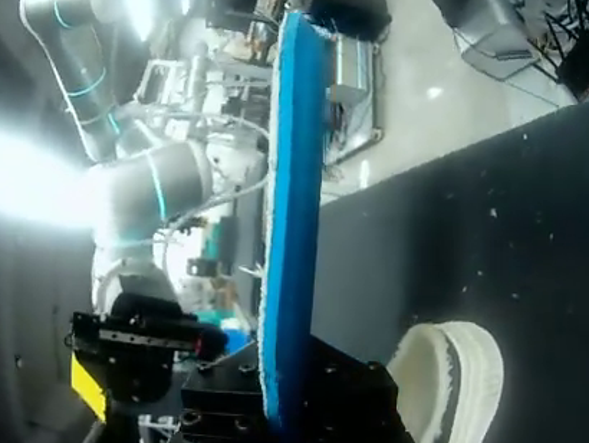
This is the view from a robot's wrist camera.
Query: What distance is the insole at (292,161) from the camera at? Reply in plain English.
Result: Looking through the camera, the insole at (292,161) is about 2.4 in away.
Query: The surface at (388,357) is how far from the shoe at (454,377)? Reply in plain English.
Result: As the crow flies, the shoe at (454,377) to the surface at (388,357) is 5.5 in.
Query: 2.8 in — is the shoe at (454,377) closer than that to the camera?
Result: No
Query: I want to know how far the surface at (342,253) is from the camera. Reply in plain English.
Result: From the look of it, the surface at (342,253) is 16.8 in from the camera.
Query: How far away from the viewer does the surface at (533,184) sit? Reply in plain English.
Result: Along the camera's viewing axis, the surface at (533,184) is 5.9 in out.
